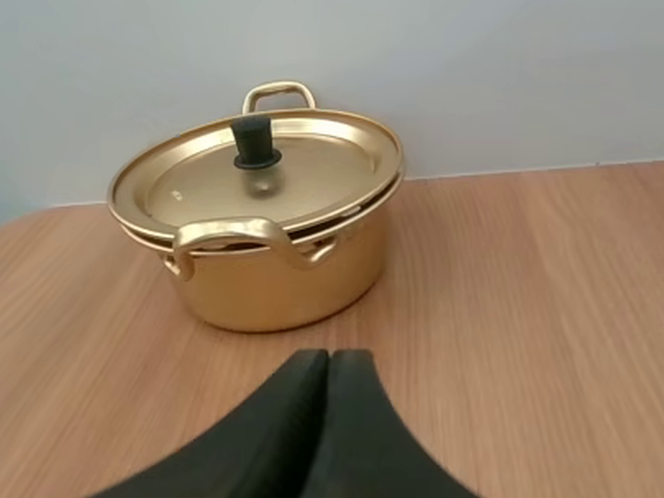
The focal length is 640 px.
(1) hey which is further back, the spot at x=561, y=89 or the handles at x=248, y=236
Solution: The spot at x=561, y=89.
(2) Give the depth of the spot at x=654, y=470 relative to the camera. (Unit: cm)
Solution: ~24.9 centimeters.
(3) Need to know if the spot at x=31, y=136 is further from the camera than the spot at x=271, y=349. Reply YES or NO.
Solution: YES.
(4) quick check: the spot at x=135, y=374 or the spot at x=33, y=297 closer to cam?
Solution: The spot at x=135, y=374.
(5) Say the depth of the spot at x=23, y=249. (Unit: cm)
Solution: ~50.1 centimeters.
